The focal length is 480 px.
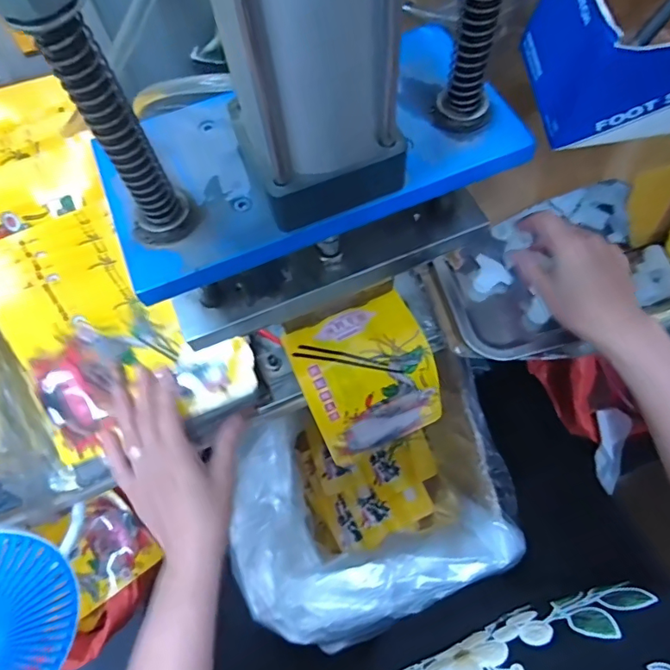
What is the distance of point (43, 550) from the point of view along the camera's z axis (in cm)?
39.4

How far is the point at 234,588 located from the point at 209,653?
0.21m

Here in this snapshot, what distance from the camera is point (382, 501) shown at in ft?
2.34

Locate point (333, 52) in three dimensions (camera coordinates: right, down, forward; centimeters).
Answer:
(0.0, -11.1, 19.3)

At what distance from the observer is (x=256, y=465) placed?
56.4cm

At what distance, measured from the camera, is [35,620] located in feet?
1.26

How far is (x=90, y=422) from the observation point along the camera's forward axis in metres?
0.42

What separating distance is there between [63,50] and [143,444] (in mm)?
305

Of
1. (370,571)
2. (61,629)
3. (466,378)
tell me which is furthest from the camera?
(466,378)

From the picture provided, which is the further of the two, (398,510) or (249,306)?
(398,510)

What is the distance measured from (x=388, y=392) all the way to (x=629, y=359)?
0.20 m

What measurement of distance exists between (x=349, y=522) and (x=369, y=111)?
2.048ft

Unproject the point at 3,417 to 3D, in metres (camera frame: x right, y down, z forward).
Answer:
(-0.286, 0.072, 0.419)

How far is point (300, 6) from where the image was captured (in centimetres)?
17.4

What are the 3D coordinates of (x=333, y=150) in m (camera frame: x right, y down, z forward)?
(0.000, -0.087, 0.231)

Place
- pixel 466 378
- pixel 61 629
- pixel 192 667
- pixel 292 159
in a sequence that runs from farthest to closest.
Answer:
pixel 466 378 → pixel 61 629 → pixel 192 667 → pixel 292 159

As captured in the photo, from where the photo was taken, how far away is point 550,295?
41.5 cm

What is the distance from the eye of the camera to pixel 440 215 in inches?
14.10

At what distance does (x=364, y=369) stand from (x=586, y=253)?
20.8 cm

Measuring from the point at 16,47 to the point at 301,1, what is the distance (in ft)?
1.48

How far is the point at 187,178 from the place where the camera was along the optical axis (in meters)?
0.28

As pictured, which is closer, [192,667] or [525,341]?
[192,667]

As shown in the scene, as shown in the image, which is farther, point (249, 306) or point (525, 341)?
point (525, 341)
